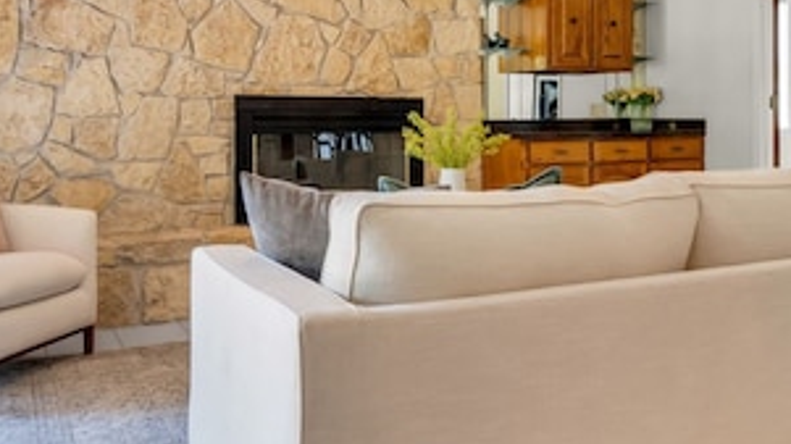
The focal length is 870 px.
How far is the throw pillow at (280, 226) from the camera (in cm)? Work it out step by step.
Edges: (308, 185), (309, 278)
True size: about 20.0 cm
Size in pixels = sqrt((309 - 308)^2 + (278 - 185)^2) = 93 px
Depth = focal length * true size / size in pixels = 870 * 20.0 / 93 = 187.1 cm
